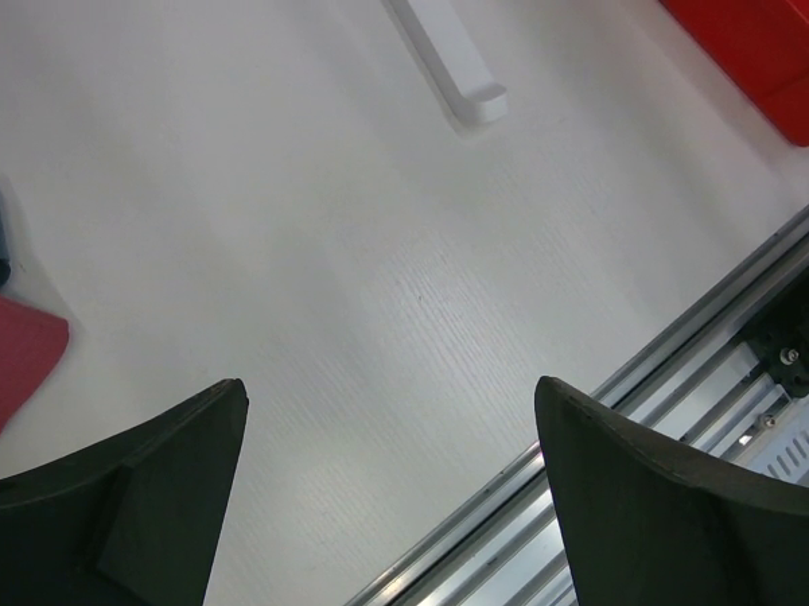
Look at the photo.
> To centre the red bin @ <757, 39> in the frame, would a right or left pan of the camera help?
right
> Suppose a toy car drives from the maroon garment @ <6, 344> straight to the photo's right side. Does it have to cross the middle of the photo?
yes
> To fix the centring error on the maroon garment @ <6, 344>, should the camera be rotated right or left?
left
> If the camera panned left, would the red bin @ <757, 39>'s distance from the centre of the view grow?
yes
